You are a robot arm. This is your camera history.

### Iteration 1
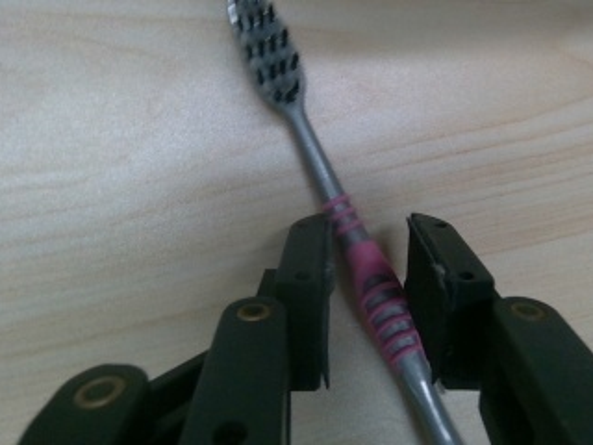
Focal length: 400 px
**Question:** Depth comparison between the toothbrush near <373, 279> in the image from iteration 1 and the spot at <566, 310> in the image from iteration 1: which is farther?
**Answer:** The spot at <566, 310> in the image from iteration 1


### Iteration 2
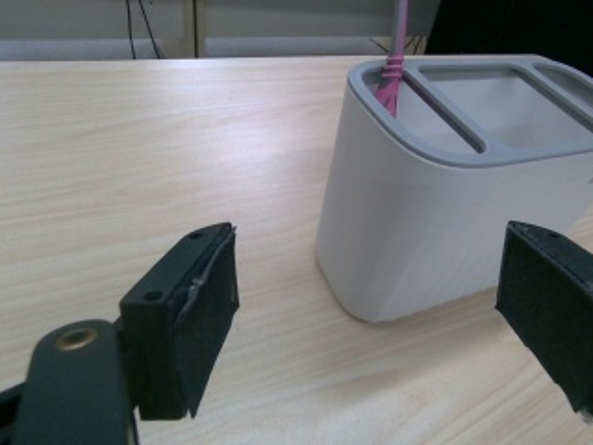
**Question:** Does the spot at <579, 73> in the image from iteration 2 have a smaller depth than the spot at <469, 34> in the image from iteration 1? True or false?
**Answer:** False

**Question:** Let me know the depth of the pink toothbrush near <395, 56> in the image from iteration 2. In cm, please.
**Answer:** 17.0 cm

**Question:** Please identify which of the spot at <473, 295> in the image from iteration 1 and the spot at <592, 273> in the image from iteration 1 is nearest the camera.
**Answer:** The spot at <473, 295> in the image from iteration 1

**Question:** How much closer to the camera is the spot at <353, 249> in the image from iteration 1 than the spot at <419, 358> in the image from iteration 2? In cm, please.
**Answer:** 11.1 cm

